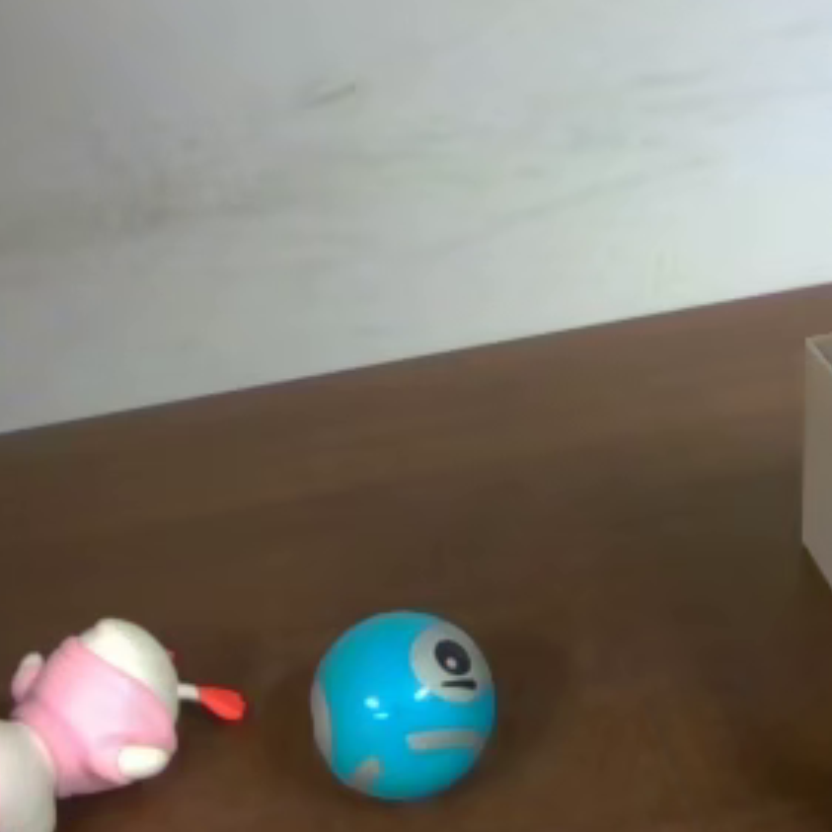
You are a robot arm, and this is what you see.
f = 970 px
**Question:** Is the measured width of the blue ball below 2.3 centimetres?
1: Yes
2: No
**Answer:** 2

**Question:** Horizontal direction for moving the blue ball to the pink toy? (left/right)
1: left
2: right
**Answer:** 1

